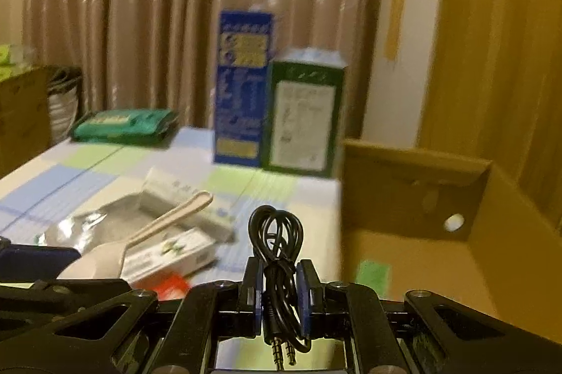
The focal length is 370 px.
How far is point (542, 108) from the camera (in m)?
0.694
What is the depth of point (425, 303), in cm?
8.1
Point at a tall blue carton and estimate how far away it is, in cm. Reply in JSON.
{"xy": [245, 31], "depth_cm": 56.2}
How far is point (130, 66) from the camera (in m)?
1.545
